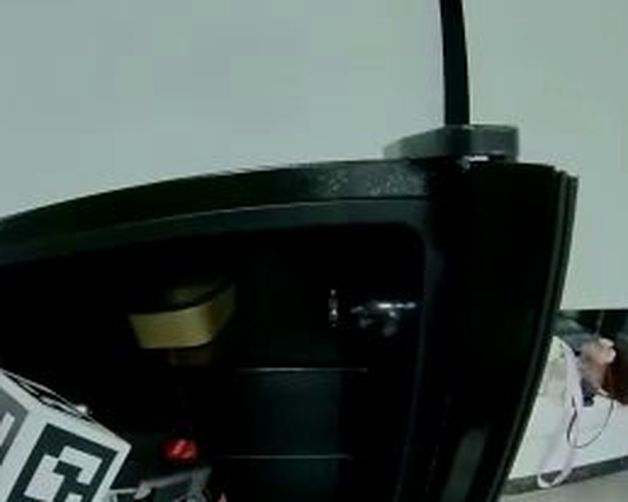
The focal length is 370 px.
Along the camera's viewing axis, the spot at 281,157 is 989 mm out.
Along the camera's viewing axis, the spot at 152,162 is 931 mm out.
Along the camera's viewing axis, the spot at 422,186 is 207 mm out.
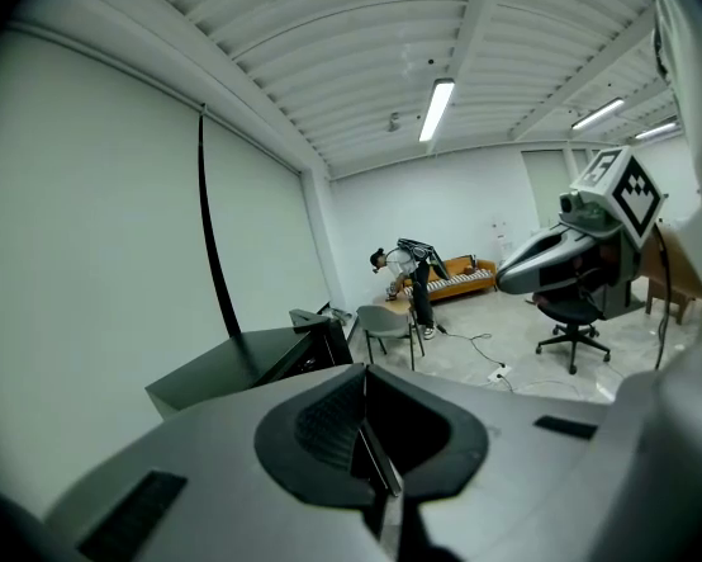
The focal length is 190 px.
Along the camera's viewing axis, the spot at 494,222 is 3120 mm out.
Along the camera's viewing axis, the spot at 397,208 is 3440 mm out.
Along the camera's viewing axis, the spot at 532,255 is 165 mm out.
